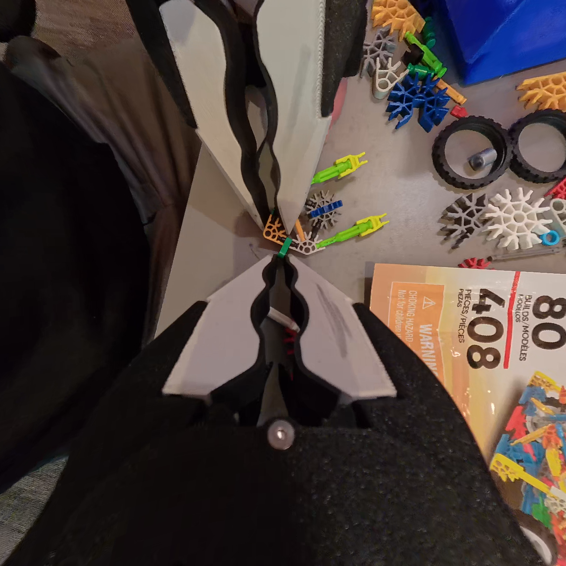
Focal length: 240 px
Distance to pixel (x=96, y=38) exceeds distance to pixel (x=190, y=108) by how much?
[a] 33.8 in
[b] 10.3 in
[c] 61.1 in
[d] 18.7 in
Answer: [a] 33.8 in
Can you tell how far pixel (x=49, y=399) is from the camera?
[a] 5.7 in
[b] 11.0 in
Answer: [a] 5.7 in
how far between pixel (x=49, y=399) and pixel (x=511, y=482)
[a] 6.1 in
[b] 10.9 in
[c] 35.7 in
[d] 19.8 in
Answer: [b] 10.9 in
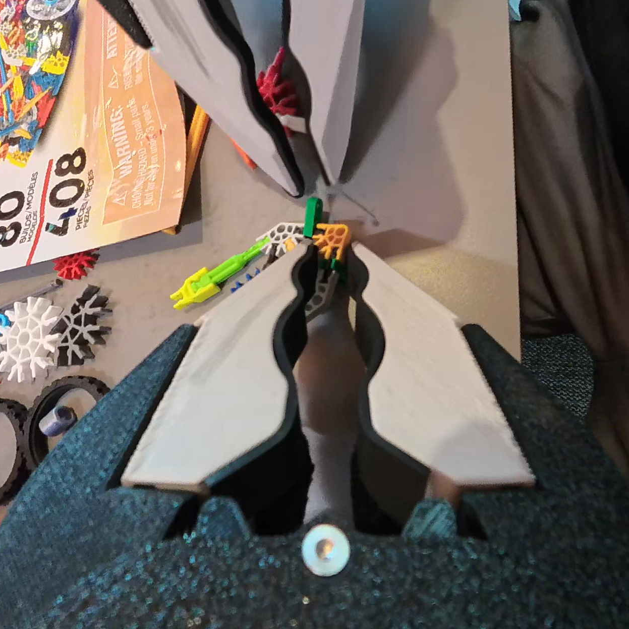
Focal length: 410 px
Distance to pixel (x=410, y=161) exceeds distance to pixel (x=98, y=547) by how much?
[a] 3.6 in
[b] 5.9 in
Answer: [a] 3.6 in
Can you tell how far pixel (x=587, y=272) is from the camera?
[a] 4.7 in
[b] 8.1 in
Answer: [b] 8.1 in
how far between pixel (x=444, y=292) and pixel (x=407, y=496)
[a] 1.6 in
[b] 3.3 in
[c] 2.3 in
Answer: [b] 3.3 in
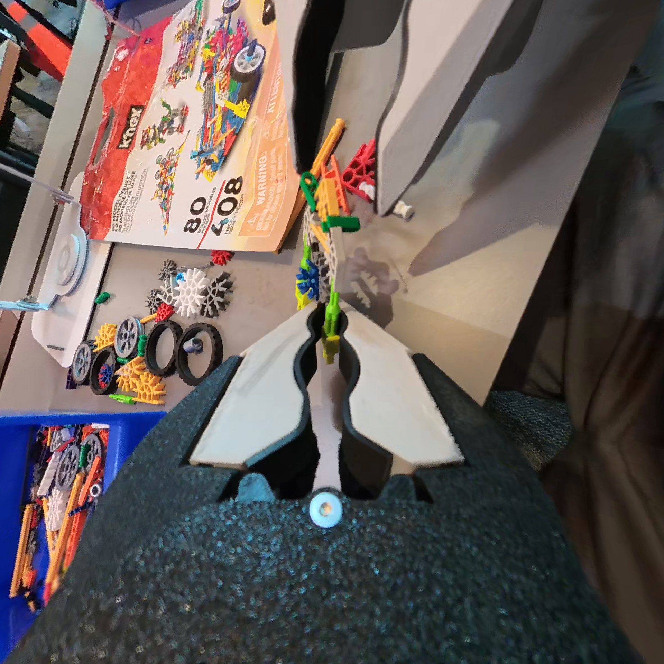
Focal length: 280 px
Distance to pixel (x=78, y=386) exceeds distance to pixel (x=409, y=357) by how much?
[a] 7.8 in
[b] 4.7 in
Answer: [a] 7.8 in
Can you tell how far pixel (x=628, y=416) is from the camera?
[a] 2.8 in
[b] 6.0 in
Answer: [b] 6.0 in
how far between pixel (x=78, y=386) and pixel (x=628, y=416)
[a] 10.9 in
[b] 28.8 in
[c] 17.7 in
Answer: [c] 17.7 in
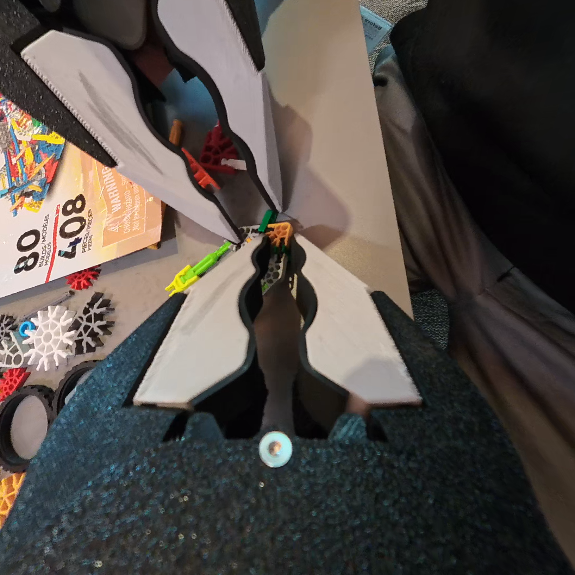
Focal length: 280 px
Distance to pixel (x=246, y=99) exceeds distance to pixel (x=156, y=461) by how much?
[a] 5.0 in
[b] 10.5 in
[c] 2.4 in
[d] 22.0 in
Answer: [c] 2.4 in
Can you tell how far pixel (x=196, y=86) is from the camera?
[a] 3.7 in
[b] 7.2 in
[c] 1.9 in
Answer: [b] 7.2 in
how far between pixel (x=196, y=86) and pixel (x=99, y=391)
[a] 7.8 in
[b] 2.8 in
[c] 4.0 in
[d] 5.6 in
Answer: [a] 7.8 in
